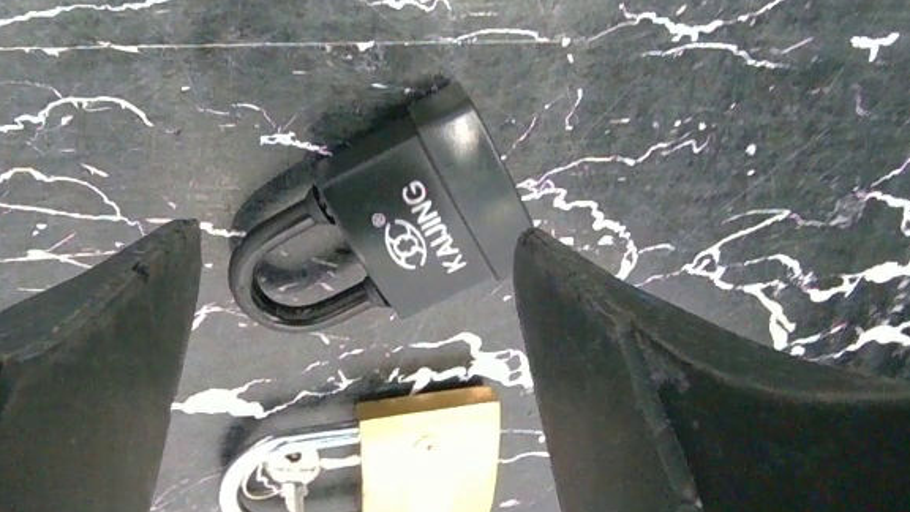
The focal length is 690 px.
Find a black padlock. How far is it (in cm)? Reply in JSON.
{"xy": [413, 190], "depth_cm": 18.1}
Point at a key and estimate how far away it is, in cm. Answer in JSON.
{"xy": [291, 466], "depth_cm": 24.6}
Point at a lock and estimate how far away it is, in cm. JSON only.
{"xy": [425, 435], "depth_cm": 23.6}
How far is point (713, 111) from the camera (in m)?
0.217
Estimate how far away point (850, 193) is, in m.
0.243
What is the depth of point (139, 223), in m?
0.200
